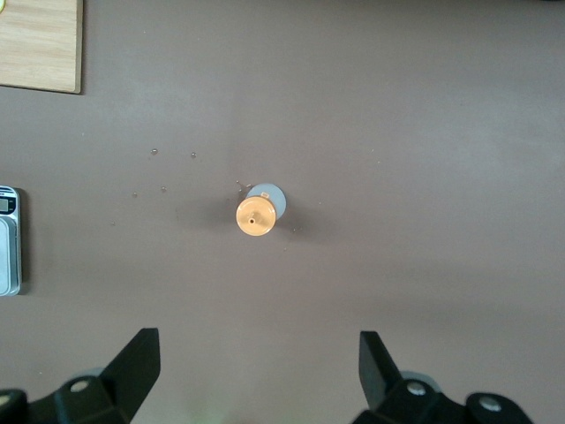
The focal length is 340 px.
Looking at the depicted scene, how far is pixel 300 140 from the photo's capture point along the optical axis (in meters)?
0.59

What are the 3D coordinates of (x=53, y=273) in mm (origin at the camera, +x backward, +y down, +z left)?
(-642, 114, 439)

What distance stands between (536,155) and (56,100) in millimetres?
843

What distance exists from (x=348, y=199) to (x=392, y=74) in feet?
0.73

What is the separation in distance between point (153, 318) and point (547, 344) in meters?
0.75

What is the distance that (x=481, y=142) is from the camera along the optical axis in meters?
0.59

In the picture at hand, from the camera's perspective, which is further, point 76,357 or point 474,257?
point 76,357

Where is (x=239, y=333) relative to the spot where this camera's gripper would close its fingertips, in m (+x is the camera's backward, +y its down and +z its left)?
(-0.486, 0.169, 0.075)

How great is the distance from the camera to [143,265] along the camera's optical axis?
0.64 m

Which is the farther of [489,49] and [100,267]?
[100,267]

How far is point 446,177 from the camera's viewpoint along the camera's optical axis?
1.957 feet

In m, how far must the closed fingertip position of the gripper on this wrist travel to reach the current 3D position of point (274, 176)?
0.46

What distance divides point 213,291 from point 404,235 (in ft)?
1.20

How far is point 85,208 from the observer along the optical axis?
0.62 m

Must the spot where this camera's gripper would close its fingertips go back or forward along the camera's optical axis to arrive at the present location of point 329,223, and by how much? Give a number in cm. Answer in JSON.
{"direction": "forward", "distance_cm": 45.0}

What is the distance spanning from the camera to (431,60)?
569 millimetres

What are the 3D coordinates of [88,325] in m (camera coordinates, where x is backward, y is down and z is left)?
(-0.656, 0.217, 0.380)

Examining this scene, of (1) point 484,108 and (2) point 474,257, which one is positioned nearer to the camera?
(1) point 484,108

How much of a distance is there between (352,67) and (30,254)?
0.68 metres

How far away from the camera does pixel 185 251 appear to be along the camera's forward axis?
629mm

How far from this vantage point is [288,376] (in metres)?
0.66

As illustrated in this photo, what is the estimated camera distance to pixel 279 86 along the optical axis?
1.908 feet

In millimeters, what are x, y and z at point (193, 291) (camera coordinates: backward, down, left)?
(-640, 147, 171)

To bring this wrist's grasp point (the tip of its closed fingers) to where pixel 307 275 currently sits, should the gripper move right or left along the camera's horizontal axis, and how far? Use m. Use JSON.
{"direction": "right", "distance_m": 0.053}

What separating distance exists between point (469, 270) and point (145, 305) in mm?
607
